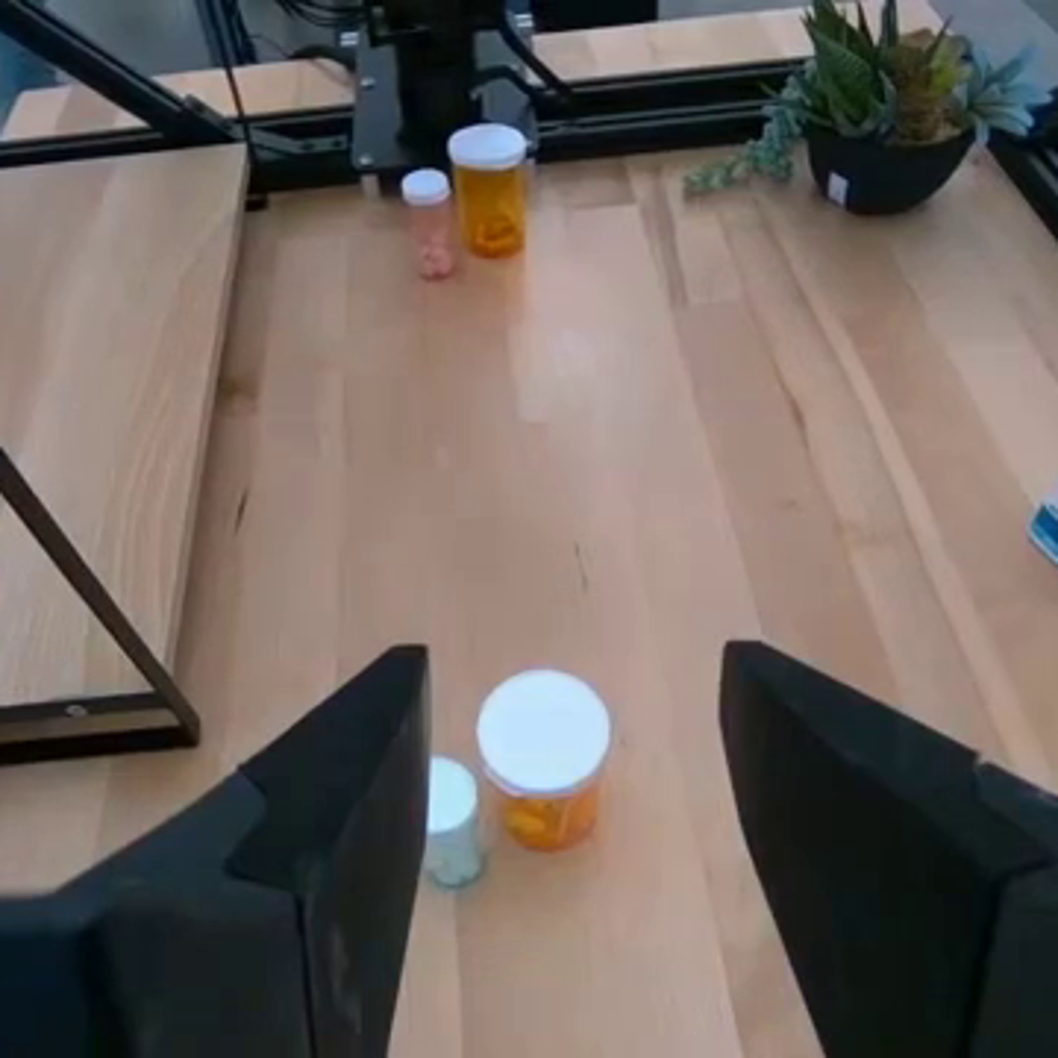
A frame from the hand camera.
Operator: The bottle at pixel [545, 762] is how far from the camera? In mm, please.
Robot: 317 mm
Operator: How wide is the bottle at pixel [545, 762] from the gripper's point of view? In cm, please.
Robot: 4.2 cm
